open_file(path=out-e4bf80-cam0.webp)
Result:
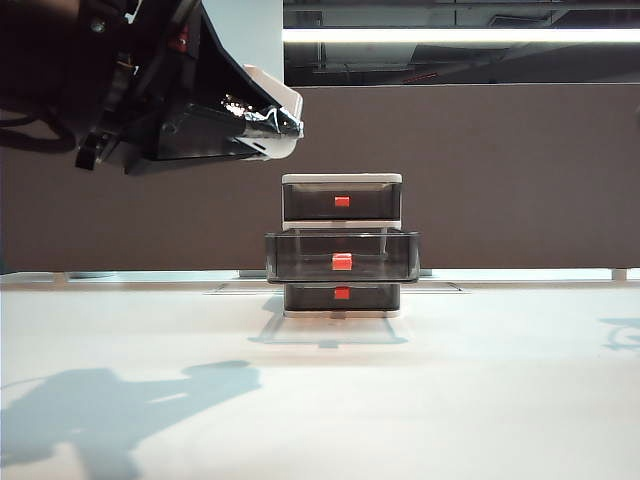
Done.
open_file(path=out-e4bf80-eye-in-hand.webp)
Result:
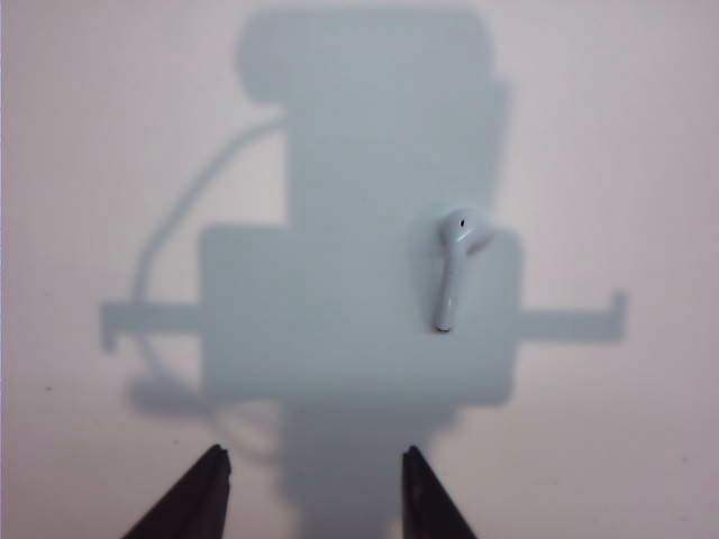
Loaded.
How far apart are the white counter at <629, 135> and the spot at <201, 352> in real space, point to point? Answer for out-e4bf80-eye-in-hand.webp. 0.170 m.
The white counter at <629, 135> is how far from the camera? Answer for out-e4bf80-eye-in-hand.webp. 0.176 m.
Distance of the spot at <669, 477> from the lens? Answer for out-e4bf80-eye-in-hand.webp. 0.194 m.
